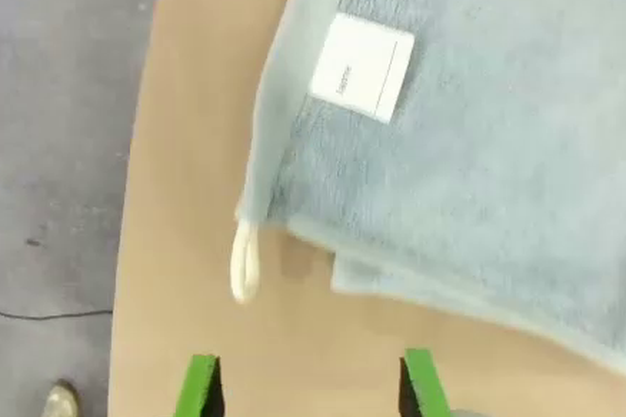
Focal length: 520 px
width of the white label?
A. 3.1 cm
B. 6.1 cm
A.
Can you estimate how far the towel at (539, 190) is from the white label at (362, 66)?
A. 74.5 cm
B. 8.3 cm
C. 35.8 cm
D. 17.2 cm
B.
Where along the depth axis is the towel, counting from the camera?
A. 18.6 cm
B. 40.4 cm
A.
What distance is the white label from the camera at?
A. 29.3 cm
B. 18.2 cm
B.
